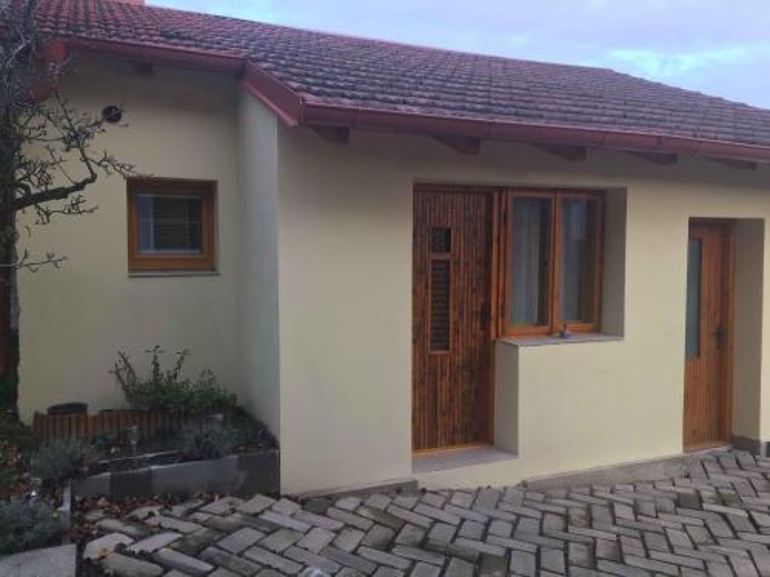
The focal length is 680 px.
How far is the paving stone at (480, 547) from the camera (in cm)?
443.4
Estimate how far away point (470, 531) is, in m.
4.699
